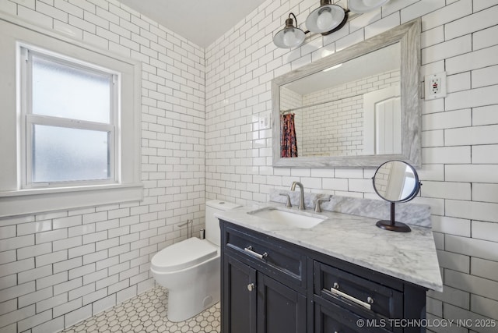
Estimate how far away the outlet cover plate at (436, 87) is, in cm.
96.3
